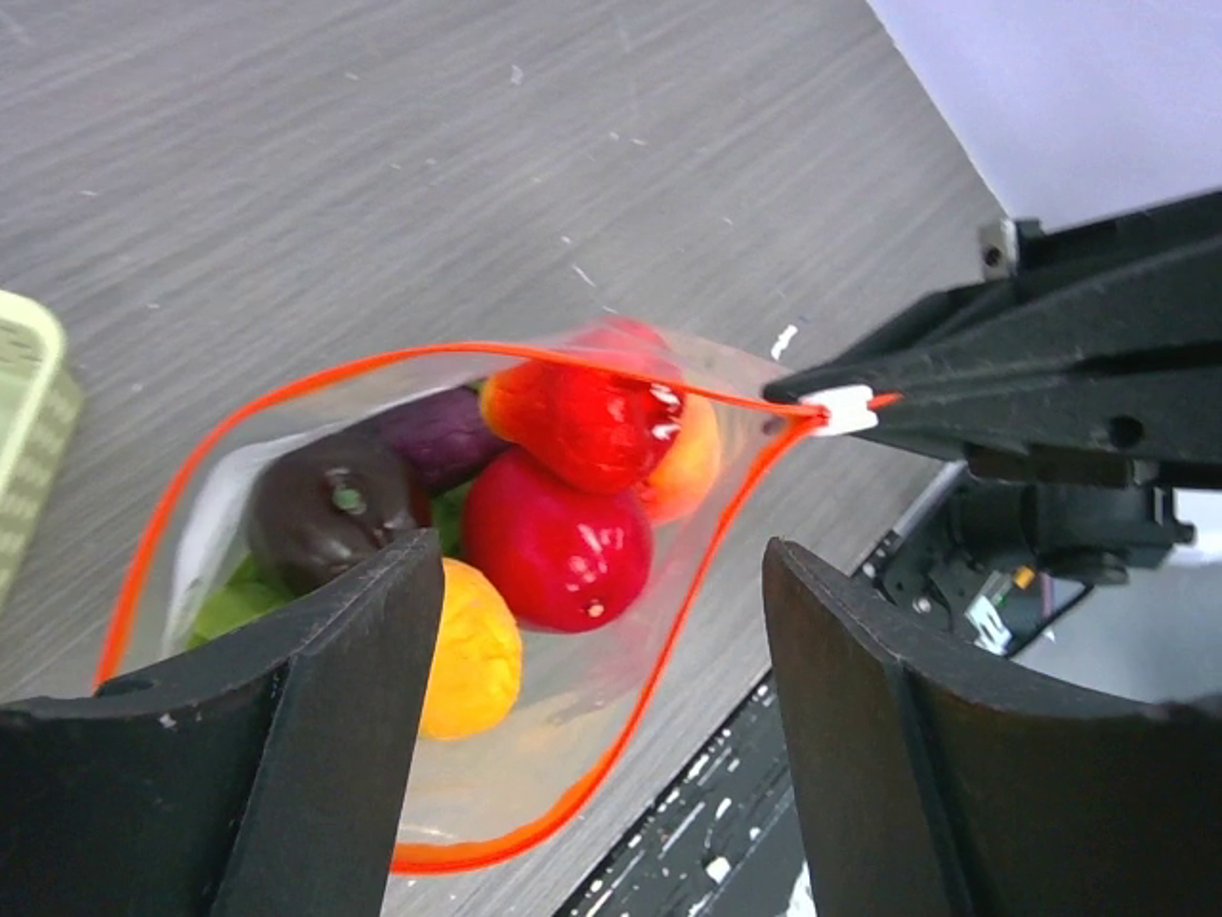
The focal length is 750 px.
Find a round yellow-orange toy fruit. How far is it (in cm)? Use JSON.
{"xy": [478, 660], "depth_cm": 23.8}
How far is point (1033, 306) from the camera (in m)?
0.172
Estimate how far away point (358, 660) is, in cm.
9.9
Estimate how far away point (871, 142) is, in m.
0.591
